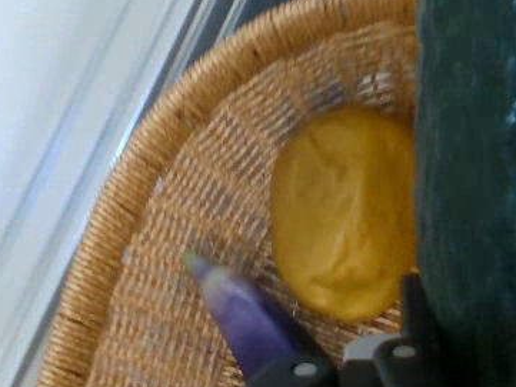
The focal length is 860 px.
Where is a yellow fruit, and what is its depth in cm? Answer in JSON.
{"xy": [342, 182], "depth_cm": 33.3}
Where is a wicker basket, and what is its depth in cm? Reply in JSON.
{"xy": [139, 367], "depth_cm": 37.9}
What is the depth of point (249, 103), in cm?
37.2
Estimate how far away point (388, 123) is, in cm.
34.7
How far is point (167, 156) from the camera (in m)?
0.367
